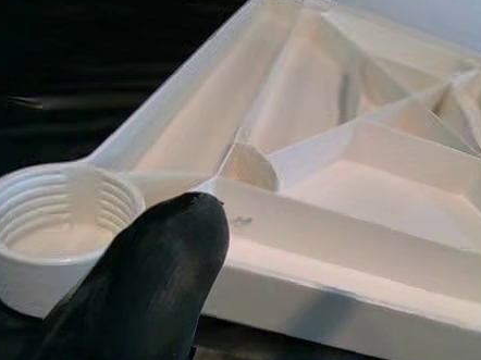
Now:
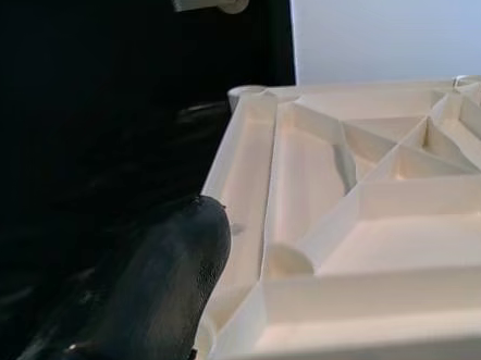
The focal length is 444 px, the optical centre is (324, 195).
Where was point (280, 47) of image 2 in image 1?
out of view
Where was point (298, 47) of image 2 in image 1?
out of view
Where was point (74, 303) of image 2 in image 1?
on the gripper
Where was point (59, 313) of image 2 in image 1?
on the gripper
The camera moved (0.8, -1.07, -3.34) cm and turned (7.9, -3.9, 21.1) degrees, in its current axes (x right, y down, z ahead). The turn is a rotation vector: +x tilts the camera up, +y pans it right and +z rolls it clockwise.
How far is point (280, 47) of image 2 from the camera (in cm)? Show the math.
Match in image 1: out of view, so can't triangulate
Estimated depth ≈ 71.5 cm
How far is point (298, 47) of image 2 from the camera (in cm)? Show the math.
Match in image 1: out of view, so can't triangulate
Estimated depth ≈ 72.3 cm
